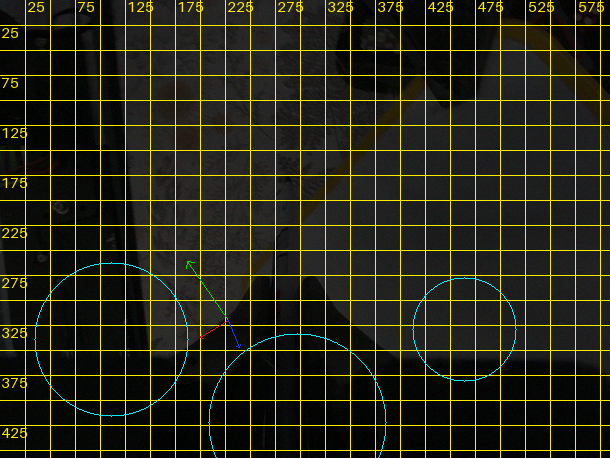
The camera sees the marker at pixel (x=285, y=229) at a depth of 15 cm.
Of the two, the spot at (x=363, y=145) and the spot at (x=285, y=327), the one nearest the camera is the spot at (x=285, y=327).
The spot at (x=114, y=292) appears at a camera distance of 39 cm.
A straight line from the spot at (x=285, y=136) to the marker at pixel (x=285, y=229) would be 25 cm long.
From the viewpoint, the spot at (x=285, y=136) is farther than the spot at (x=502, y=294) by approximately 20 cm.
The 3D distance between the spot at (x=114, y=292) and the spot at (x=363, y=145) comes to 30 cm.
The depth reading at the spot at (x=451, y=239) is 19 cm.
